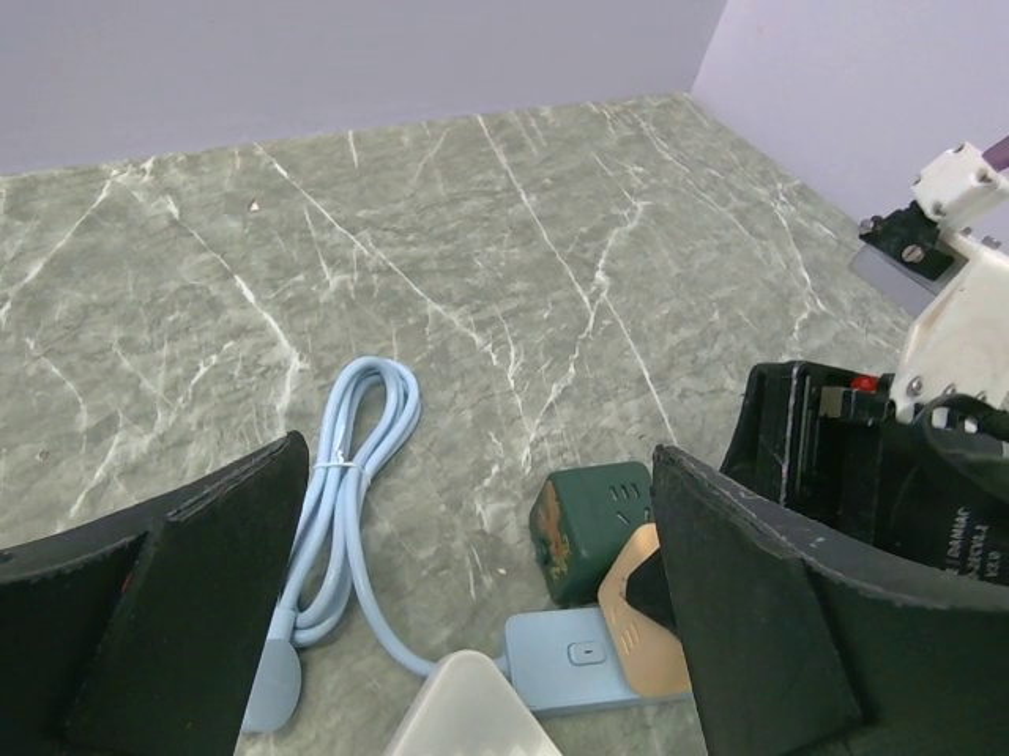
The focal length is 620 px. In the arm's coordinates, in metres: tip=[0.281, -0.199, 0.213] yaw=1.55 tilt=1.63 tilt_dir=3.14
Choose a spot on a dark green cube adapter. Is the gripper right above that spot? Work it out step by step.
Dark green cube adapter: pixel (587, 512)
Spot straight below the gripper: (406, 697)
Error right in the picture ≈ 0.077 m
Error up in the picture ≈ 0.076 m
Picture right, in the arm's axes = (cos(yaw), sin(yaw)) = (cos(1.55), sin(1.55)) = (0.021, 1.000)
Picture up, in the arm's axes = (-sin(yaw), cos(yaw)) = (-1.000, 0.021)
Move = error right · picture right + error up · picture up = 0.077 · (0.021, 1.000) + 0.076 · (-1.000, 0.021) = (-0.074, 0.079) m
Target = tip + move = (0.281, -0.199) + (-0.074, 0.079) = (0.207, -0.120) m
Distance to move = √((-0.074)² + 0.079²) = 0.108 m
Lined up (within 0.02 m)? 0.108 ≥ 0.02, so no
